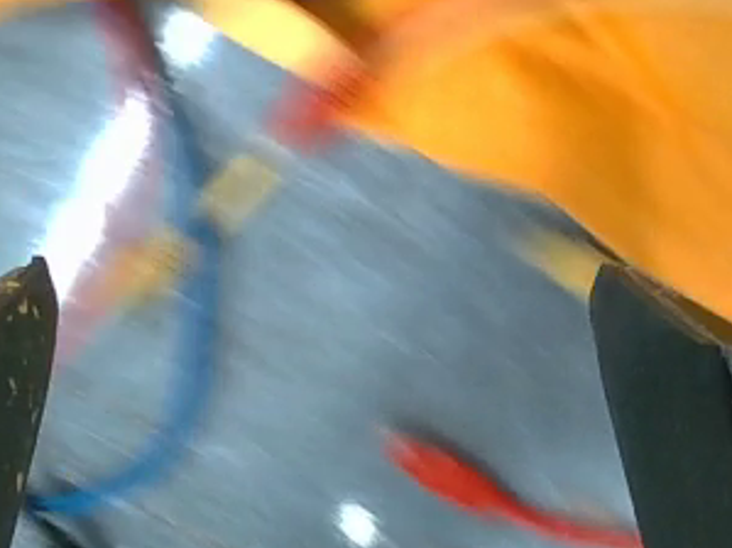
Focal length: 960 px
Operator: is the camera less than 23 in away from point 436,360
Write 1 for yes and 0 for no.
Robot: 1
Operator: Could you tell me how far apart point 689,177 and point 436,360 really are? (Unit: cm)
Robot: roughly 9.7 cm
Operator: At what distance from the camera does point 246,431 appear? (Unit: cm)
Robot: 33.4 cm or so.
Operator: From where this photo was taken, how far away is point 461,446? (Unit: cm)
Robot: Point 461,446 sits about 32.1 cm away.
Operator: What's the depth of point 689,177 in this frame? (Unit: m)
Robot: 0.283 m, roughly.
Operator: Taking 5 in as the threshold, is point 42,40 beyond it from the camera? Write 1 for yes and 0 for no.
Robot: 1
